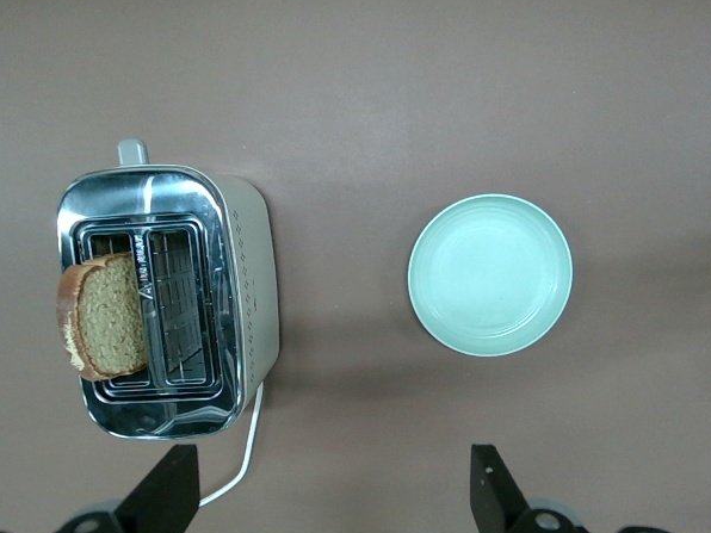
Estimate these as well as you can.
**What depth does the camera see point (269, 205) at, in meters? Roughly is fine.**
0.58 m

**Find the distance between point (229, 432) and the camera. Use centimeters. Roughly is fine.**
62 cm

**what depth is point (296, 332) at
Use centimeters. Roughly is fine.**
60 cm

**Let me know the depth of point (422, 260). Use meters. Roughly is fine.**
0.57 m

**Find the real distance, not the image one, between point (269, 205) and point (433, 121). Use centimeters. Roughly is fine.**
23 cm

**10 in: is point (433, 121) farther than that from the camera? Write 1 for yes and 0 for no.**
1

